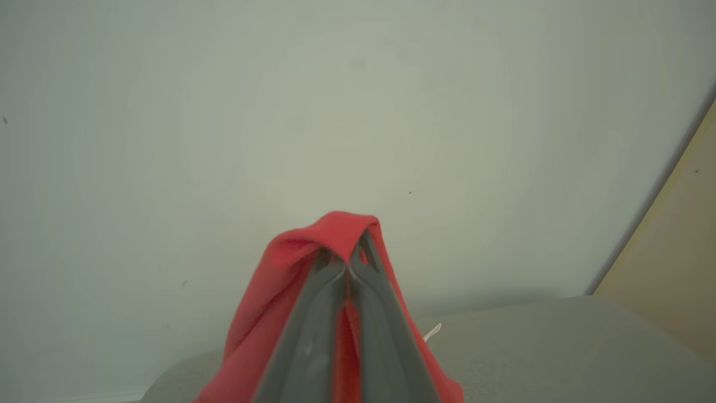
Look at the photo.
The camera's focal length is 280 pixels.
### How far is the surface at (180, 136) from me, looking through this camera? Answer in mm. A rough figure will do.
344

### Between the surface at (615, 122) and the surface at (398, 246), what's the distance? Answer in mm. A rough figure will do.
500

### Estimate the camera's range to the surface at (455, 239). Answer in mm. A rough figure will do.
556

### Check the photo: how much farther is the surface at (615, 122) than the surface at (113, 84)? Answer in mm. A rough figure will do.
212

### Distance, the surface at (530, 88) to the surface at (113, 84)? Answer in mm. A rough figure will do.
582

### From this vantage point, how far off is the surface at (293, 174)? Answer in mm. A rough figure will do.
407

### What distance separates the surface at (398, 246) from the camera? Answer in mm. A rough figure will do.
526

